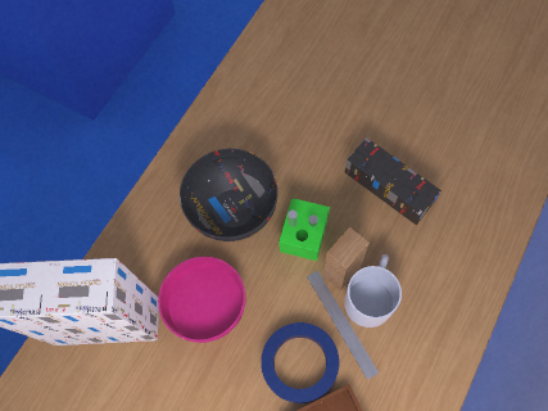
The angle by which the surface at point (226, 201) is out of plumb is 90 degrees.
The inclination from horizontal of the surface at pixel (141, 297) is 90 degrees.
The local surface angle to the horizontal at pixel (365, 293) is 0 degrees.
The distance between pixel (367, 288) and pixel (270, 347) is 17.4 cm.
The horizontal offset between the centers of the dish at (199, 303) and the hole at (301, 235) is 17.4 cm.
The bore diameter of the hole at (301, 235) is 1.9 cm.
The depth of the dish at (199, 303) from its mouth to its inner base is 3.2 cm.
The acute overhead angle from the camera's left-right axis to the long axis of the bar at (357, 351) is 62 degrees.
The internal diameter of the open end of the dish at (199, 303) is 12.1 cm.
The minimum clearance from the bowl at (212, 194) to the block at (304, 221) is 1.9 cm.
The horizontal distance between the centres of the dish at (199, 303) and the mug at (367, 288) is 24.9 cm.
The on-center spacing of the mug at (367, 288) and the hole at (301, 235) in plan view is 13.8 cm.
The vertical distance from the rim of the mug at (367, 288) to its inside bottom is 6.3 cm.
